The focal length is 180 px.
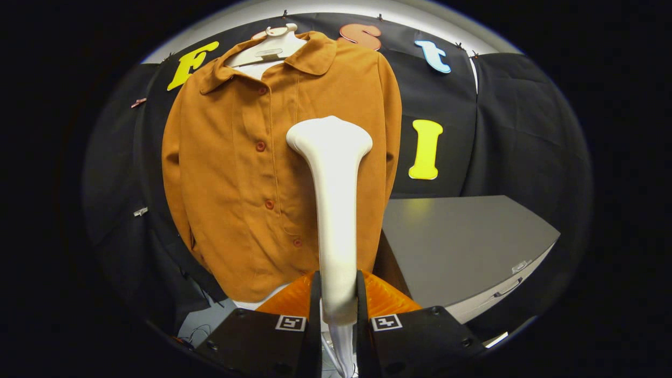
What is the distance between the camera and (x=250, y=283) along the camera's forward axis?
284mm

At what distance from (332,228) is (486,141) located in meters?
1.003

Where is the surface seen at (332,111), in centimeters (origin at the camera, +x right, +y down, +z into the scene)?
(-0.5, -12.3, 22.5)

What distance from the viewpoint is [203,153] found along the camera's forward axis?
0.220 metres

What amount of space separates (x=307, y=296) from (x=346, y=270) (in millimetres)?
41

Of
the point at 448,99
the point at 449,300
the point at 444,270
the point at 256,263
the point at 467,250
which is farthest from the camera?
the point at 448,99

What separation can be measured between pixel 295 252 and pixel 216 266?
0.185 metres

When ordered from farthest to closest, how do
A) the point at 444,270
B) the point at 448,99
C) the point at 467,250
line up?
1. the point at 448,99
2. the point at 467,250
3. the point at 444,270

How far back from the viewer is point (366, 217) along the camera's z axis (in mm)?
257

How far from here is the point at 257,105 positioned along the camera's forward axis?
21.0 cm

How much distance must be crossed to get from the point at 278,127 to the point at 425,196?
804 millimetres

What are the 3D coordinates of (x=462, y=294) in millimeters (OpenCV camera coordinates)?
(148, 140, 128)

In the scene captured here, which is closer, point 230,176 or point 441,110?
point 230,176

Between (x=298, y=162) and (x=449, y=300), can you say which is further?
(x=298, y=162)

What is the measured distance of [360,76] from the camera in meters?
0.213

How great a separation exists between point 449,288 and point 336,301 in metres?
0.144

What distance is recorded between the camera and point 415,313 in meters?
0.060

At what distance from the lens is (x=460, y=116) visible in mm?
648

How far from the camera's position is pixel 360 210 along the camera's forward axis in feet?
0.839

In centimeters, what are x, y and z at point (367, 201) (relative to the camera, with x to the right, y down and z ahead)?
(4.6, 2.1, 25.3)

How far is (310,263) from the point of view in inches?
10.75

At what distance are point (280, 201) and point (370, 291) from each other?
19.1 centimetres

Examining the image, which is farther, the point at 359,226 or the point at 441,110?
the point at 441,110
